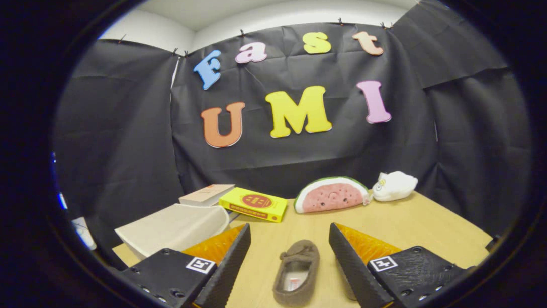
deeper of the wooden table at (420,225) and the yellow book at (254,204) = yellow book
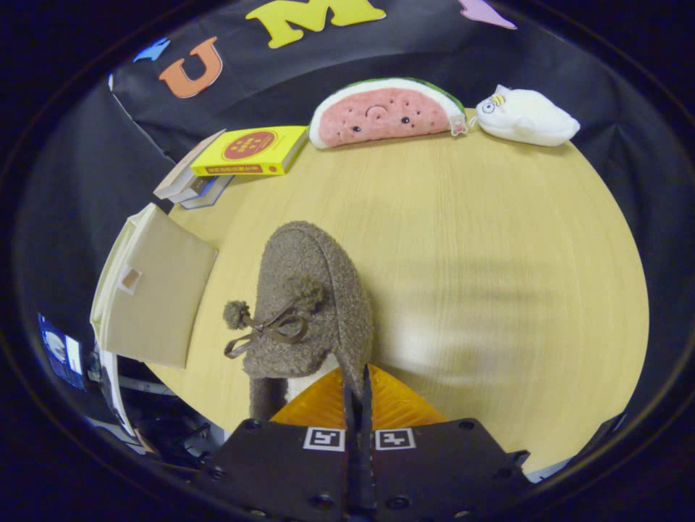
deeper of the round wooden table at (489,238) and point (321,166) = point (321,166)
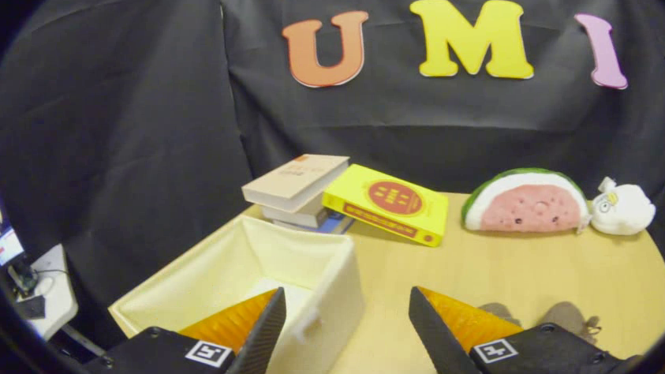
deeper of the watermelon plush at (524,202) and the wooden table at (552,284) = watermelon plush
